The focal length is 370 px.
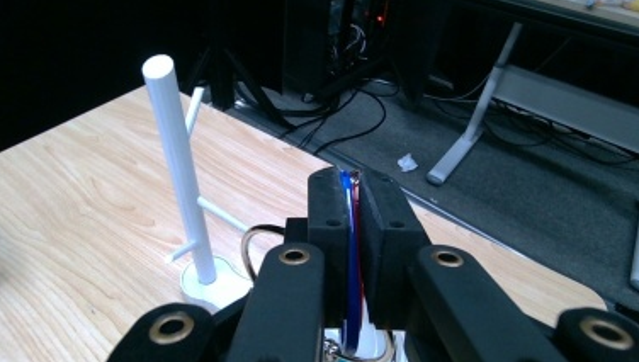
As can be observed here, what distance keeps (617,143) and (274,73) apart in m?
1.361

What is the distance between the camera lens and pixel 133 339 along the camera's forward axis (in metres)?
0.055

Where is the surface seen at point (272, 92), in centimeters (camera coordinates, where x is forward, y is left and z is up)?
(188.3, 23.8, 44.8)

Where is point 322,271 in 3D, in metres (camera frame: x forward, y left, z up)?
(0.069, 0.000, -0.017)

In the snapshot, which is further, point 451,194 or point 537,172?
point 537,172

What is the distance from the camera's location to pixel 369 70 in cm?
198.9

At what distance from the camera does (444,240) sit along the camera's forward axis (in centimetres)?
47.4

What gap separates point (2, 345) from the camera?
1.163 ft

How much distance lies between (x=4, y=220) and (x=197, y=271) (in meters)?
0.288

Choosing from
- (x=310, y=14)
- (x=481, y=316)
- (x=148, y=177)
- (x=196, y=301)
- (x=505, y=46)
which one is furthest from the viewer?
(x=310, y=14)

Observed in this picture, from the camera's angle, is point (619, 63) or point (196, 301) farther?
point (619, 63)

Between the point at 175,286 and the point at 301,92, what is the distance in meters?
1.474

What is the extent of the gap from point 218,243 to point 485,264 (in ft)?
1.078

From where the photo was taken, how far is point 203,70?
159.9 centimetres

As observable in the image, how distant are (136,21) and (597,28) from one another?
1318mm

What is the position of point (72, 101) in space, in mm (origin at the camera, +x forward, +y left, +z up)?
(1126, 758, 245)

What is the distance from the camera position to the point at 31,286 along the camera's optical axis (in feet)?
1.314

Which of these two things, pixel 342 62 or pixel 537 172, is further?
pixel 342 62

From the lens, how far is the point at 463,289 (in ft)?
0.205

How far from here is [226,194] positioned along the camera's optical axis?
51.4cm

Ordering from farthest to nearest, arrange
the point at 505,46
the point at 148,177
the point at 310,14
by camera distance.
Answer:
the point at 310,14
the point at 505,46
the point at 148,177

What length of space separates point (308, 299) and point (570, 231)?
1.588 meters

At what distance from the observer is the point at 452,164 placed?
1535 millimetres
